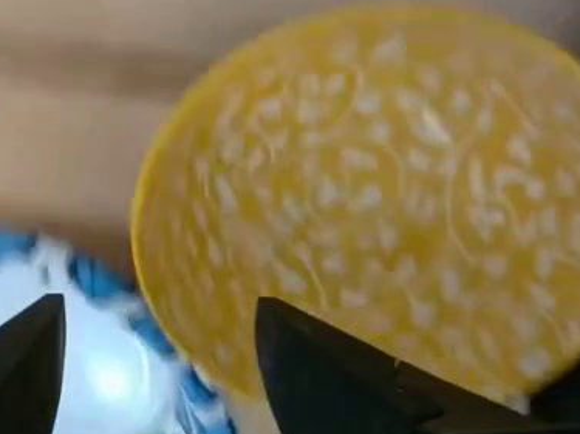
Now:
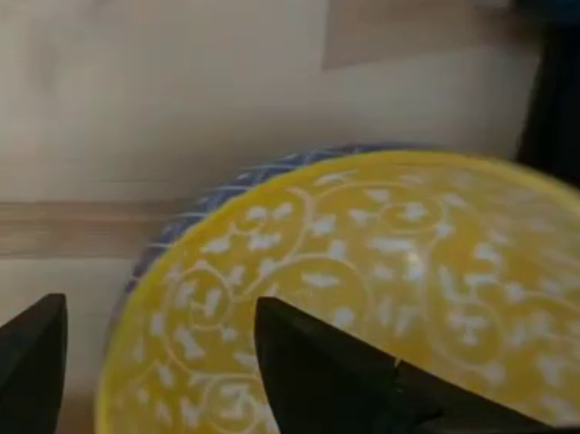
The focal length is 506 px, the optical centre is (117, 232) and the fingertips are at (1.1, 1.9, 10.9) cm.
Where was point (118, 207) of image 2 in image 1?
[189, 59]
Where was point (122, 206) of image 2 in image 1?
[193, 58]
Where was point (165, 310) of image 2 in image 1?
[209, 158]
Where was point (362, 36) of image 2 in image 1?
out of view
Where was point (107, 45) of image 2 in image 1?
out of view
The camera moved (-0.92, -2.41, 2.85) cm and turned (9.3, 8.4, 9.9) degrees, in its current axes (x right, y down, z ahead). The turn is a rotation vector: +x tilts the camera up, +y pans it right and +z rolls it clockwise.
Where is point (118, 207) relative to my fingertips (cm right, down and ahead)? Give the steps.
Match in image 1: (189, 59)
Lens distortion: small
With the camera's turn undone = (189, 59) rotated by (-9.3, -8.4, -9.9) degrees = (91, 144)
Shift in y = 144 - 207 = -63 px
Pixels from centre = 144 - 232 = -88 px
Depth = (focal length * move down - pixels from centre * move ahead) / shift = (506 * (-2.41) - (-88) * 2.85) / (-63) = (-1219.46 - (-250.8)) / (-63) = -968.66 / (-63) = 15.4 cm
Right of the camera = (x - centre x) * depth / focal length = (118 - 117) * 15.4 / 506 = 0.0 cm
Down from the camera = (y - centre y) * depth / focal length = (207 - 232) * 15.4 / 506 = -0.8 cm
From the fingertips = (right, down, depth) - fingertips = (0.0, -0.8, 15.4) - (1.1, 1.9, 10.9) = (-1.1, -2.7, 4.5) cm
Between the fingers? no
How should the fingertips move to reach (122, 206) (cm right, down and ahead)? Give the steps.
Match in image 1: (193, 58)
Lens distortion: small
With the camera's turn undone = (193, 58) rotated by (-9.3, -8.4, -9.9) degrees = (94, 143)
Shift in y = 143 - 206 = -63 px
Pixels from centre = 143 - 232 = -89 px
Depth = (focal length * move down - pixels from centre * move ahead) / shift = (506 * (-2.41) - (-89) * 2.85) / (-63) = (-1219.46 - (-253.65)) / (-63) = -965.81 / (-63) = 15.3 cm
Right of the camera = (x - centre x) * depth / focal length = (122 - 117) * 15.3 / 506 = 0.2 cm
Down from the camera = (y - centre y) * depth / focal length = (206 - 232) * 15.3 / 506 = -0.8 cm
From the fingertips = (right, down, depth) - fingertips = (0.2, -0.8, 15.3) - (1.1, 1.9, 10.9) = (-0.9, -2.7, 4.4) cm
Between the fingers? no
